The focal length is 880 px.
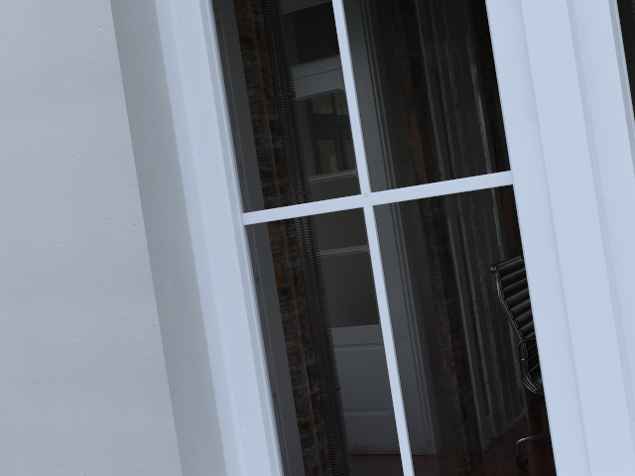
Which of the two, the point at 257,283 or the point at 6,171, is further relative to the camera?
the point at 257,283

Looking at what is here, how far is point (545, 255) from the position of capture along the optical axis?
4.52 feet

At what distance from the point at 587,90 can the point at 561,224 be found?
0.21m

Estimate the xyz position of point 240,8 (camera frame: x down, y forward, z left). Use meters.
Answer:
(-0.86, 3.27, 0.29)

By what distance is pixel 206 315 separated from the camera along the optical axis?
1.70 meters

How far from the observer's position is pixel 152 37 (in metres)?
1.67

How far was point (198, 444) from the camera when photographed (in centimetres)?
165

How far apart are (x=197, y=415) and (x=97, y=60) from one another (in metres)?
0.83

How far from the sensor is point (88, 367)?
206 cm

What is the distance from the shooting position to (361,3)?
4770 mm

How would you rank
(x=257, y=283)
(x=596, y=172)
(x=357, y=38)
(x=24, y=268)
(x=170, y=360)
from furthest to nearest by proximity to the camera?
(x=357, y=38) > (x=257, y=283) > (x=24, y=268) > (x=170, y=360) > (x=596, y=172)

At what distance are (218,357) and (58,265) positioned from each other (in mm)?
587

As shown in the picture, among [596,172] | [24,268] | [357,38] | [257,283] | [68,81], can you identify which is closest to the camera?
[596,172]

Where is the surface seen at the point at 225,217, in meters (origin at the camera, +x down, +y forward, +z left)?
(-0.04, 1.68, 0.17)

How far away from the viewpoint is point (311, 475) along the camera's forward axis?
3320mm

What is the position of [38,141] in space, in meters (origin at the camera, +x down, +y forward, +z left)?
(-0.23, 2.07, 0.65)

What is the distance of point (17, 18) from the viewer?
6.77 ft

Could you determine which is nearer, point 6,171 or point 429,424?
point 6,171

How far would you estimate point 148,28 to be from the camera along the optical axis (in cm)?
166

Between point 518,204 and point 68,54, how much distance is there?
1130 millimetres

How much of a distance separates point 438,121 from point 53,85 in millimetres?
2991

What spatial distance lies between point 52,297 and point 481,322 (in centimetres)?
325

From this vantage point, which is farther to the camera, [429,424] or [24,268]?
[429,424]
